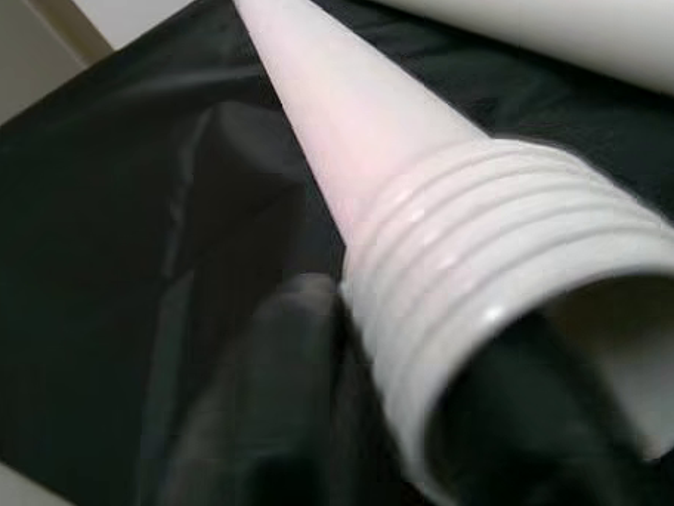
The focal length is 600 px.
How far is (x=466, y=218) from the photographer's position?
7.2 centimetres

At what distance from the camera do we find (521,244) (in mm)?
65

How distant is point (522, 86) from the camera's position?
0.194 metres

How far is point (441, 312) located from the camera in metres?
0.065

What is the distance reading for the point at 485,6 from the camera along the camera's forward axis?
19.4cm

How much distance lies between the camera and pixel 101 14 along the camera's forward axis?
80.1 cm

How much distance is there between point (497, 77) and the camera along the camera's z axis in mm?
205

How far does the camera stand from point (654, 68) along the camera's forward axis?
0.137 metres
